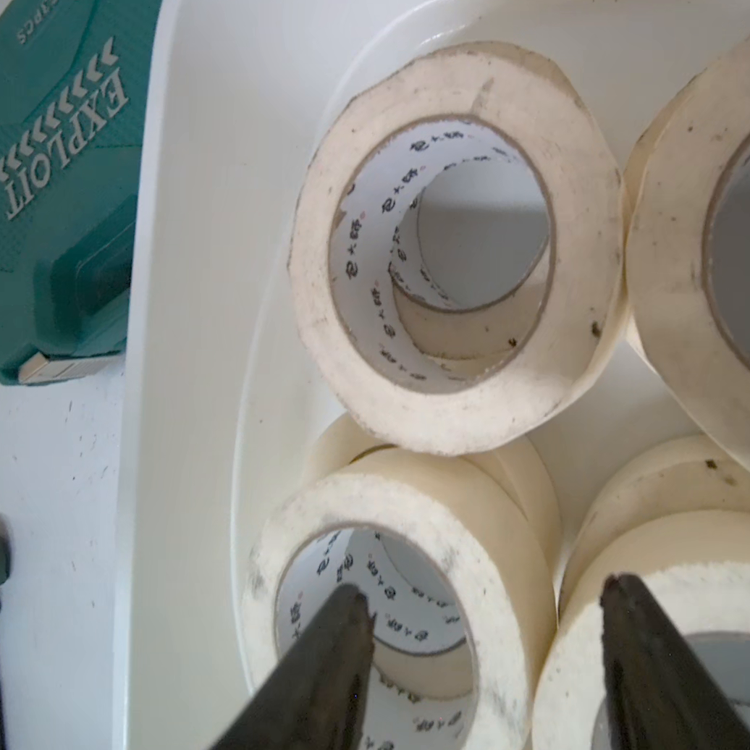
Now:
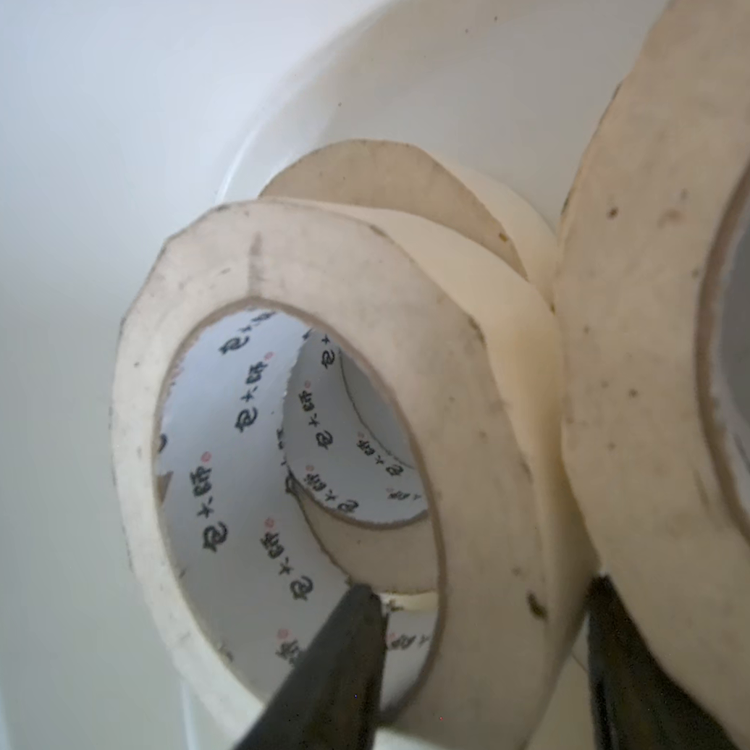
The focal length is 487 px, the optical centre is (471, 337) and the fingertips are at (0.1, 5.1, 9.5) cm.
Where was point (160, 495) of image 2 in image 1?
[335, 223]
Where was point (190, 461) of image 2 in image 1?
[355, 212]
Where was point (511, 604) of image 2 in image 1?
[583, 326]
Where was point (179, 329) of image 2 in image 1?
[402, 118]
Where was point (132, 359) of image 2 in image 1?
[351, 126]
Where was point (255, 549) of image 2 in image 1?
[368, 293]
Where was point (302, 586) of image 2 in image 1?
[390, 330]
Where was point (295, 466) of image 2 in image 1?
[393, 258]
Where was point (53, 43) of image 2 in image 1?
out of view
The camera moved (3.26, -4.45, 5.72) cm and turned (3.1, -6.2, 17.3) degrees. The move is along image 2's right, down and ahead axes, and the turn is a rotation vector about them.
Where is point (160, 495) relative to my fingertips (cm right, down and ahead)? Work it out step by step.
In image 1: (335, 223)
Lens distortion: small
Corrected for the turn = (335, 223) rotated by (-3.1, 6.2, -17.3) degrees = (368, 289)
Parallax in x = 368 - 160 = 208 px
Pixels from centre = 368 - 471 = -103 px
Depth = (focal length · move right - pixels from centre · move ahead) / parallax = (487 · 3.26 - (-103) · 5.72) / 208 = (1587.62 - (-589.16)) / 208 = 2176.78 / 208 = 10.5 cm
Right of the camera ≈ -6.7 cm
Down from the camera ≈ 3.2 cm
Offset = (right, down, depth) - fingertips = (-6.7, 3.2, 10.5) - (0.1, 5.1, 9.5) = (-6.8, -1.9, 1.0) cm
Would closing now pinch that exact spot? no
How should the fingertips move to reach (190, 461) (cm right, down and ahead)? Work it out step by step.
In image 1: (355, 212)
Lens distortion: small
Corrected for the turn = (355, 212) rotated by (-3.1, 6.2, -17.3) degrees = (383, 273)
Parallax in x = 383 - 190 = 193 px
Pixels from centre = 383 - 471 = -88 px
Depth = (focal length · move right - pixels from centre · move ahead) / parallax = (487 · 3.26 - (-88) · 5.72) / 193 = (1587.62 - (-503.36)) / 193 = 2090.98 / 193 = 10.8 cm
Right of the camera ≈ -6.3 cm
Down from the camera ≈ 2.6 cm
Offset = (right, down, depth) - fingertips = (-6.3, 2.6, 10.8) - (0.1, 5.1, 9.5) = (-6.4, -2.5, 1.3) cm
Would closing now pinch that exact spot? no
